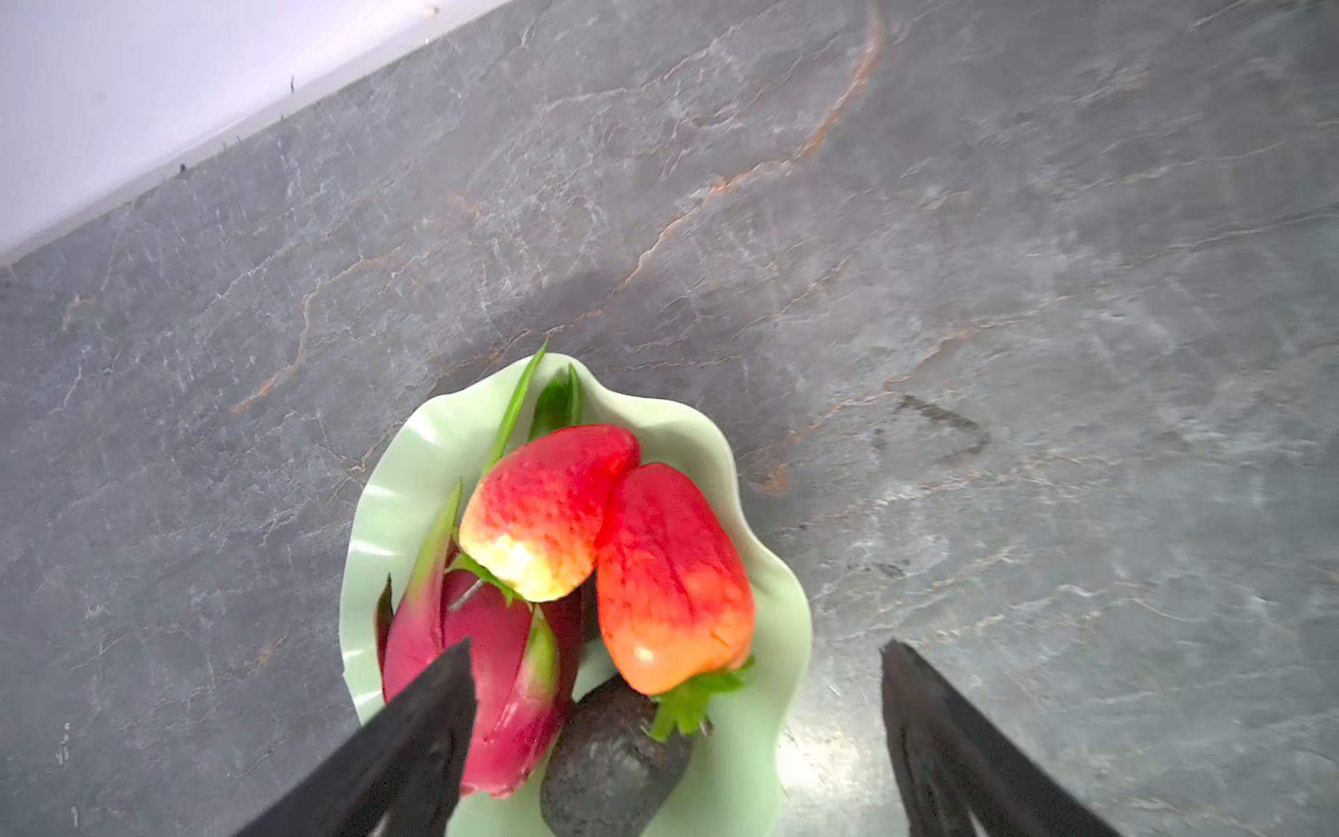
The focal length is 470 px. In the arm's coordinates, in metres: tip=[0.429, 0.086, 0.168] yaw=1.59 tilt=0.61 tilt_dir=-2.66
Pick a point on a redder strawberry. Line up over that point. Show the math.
Redder strawberry: at (671, 573)
Going straight down, the gripper lands at: (730, 573)
Error right in the picture: about -0.019 m
Error up in the picture: about 0.000 m
Picture right, in the arm's axes = (cos(yaw), sin(yaw)) = (cos(1.59), sin(1.59)) = (-0.019, 1.000)
Picture up, in the arm's axes = (-sin(yaw), cos(yaw)) = (-1.000, -0.019)
Move = error right * picture right + error up * picture up = -0.019 * (-0.019, 1.000) + 0.000 * (-1.000, -0.019) = (0.000, -0.019) m
Goal = tip + move = (0.429, 0.086) + (0.000, -0.019) = (0.429, 0.067) m
Length of the move = sqrt(0.000^2 + (-0.019)^2) = 0.019 m
Lined up before the move (within 0.02 m)? 0.019 < 0.02, so yes
